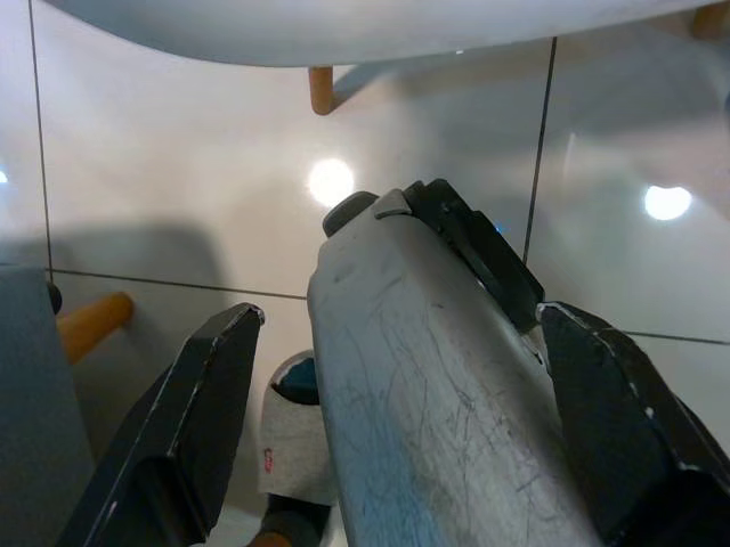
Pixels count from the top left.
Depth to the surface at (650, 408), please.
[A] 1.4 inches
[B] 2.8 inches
[B] 2.8 inches
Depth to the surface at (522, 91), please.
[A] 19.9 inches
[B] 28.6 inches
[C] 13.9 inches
[A] 19.9 inches
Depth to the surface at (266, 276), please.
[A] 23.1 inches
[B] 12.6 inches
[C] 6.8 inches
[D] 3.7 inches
[A] 23.1 inches
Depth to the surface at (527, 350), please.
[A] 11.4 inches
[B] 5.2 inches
[B] 5.2 inches
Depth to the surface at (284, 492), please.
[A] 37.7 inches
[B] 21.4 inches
[B] 21.4 inches
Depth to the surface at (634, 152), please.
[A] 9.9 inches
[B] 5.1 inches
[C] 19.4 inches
[C] 19.4 inches
